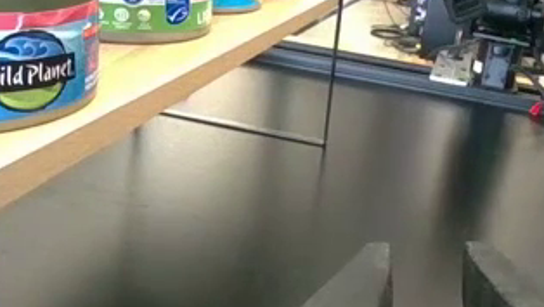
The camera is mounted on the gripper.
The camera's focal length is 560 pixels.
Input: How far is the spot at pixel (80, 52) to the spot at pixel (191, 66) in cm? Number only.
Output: 7.0
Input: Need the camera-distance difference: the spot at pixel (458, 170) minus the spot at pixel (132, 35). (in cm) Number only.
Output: 26.3
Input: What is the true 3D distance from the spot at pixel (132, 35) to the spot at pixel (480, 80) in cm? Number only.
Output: 56.4
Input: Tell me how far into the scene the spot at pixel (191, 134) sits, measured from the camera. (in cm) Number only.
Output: 58.7
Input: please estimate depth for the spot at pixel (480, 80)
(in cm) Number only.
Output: 72.4
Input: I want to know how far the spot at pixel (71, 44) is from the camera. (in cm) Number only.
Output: 19.4
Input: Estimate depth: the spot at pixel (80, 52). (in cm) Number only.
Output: 19.9
